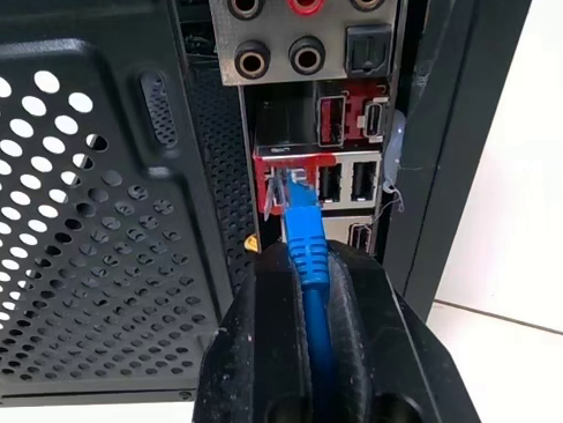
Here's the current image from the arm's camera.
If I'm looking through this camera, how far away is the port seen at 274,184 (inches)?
4.7 in
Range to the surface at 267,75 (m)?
0.098 m
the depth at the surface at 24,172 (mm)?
106 mm
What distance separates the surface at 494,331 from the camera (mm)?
223 mm
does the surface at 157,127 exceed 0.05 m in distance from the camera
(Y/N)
Y
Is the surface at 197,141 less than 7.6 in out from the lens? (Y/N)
Y
